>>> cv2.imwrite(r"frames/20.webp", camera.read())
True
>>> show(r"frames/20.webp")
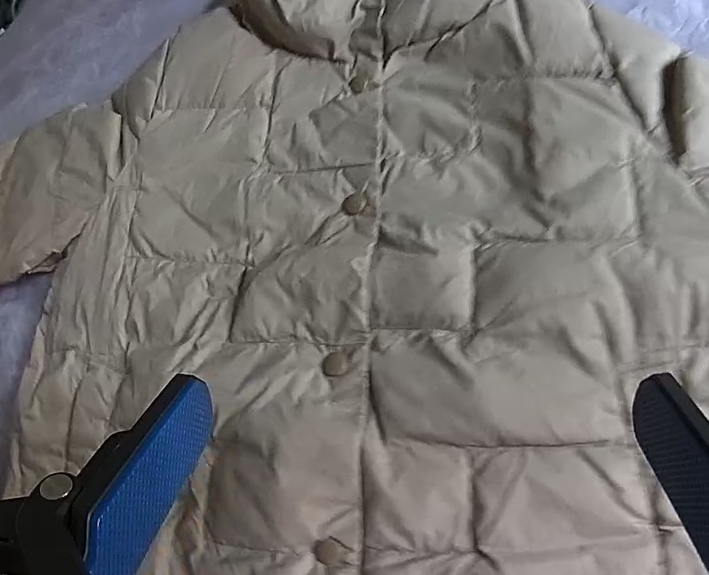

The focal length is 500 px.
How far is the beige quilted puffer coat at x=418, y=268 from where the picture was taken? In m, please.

0.280 metres.

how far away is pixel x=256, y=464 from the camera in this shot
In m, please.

0.251 metres.

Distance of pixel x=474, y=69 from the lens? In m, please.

0.319 metres.

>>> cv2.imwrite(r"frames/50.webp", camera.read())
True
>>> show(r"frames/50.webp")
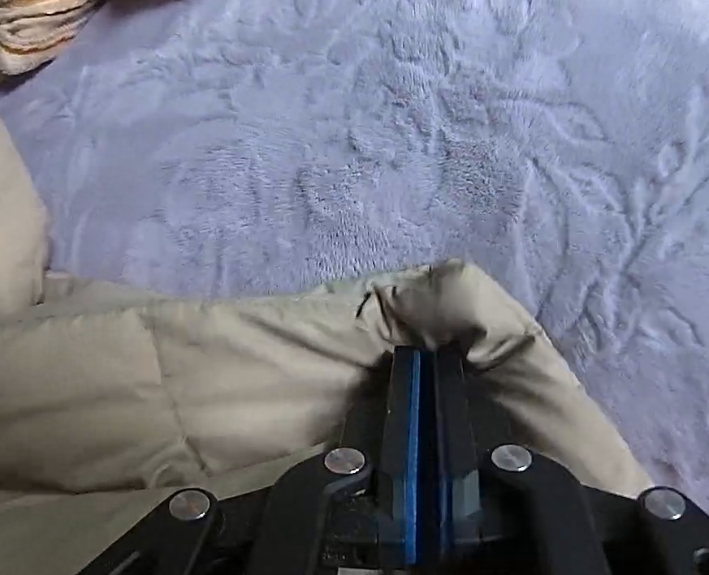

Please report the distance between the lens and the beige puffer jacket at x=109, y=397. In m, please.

0.121 metres.

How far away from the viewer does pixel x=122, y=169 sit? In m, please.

0.176 metres.

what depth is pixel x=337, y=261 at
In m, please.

0.141 metres.

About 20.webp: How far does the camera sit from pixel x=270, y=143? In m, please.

0.344 metres.

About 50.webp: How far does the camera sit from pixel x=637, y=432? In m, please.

0.106 metres.

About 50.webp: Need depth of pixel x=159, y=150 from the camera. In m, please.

0.173 metres.

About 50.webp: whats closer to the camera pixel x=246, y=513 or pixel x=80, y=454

Pixel x=246, y=513.

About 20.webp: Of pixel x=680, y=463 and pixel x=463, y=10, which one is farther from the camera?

Pixel x=463, y=10.

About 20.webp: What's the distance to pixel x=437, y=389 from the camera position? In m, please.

0.252 metres.

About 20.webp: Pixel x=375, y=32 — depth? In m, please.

0.332 metres.

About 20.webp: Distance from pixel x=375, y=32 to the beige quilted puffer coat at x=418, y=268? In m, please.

0.185 metres.

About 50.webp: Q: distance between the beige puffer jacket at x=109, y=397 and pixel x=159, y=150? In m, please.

0.096 metres.

